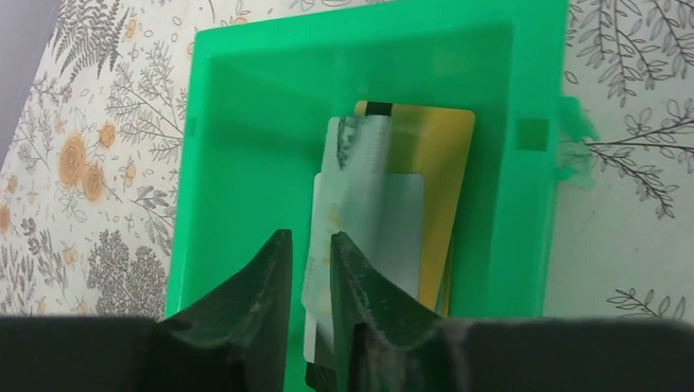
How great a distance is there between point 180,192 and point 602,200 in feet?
0.478

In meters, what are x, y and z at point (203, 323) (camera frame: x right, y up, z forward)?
(-0.023, -0.020, 0.072)

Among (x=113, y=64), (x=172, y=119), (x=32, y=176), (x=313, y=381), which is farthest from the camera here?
(x=32, y=176)

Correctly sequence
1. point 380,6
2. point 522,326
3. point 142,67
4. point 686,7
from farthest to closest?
point 142,67, point 686,7, point 380,6, point 522,326

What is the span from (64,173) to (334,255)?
337mm

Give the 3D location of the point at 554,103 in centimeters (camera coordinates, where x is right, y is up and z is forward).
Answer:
(4.4, 2.0, 10.0)

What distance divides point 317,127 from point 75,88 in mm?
268

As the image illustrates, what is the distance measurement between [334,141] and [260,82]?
0.141 feet

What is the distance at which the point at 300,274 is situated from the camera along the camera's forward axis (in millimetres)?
210

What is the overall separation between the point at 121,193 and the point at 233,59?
209 mm

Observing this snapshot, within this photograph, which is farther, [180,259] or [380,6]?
[180,259]

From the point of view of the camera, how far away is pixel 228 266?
0.173 metres

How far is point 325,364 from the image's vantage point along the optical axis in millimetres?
202

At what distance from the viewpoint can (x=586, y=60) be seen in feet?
0.545

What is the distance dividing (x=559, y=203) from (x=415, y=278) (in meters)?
0.058

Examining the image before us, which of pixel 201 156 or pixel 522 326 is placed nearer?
pixel 522 326

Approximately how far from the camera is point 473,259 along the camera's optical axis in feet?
0.579

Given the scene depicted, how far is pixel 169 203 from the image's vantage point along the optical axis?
0.937ft

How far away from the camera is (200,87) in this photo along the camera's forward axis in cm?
15.6

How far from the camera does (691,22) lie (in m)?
0.151

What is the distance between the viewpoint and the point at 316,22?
13.2 centimetres

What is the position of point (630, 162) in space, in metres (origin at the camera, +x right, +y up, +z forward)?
(0.094, 0.011, 0.158)

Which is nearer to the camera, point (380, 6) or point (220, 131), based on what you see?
point (380, 6)
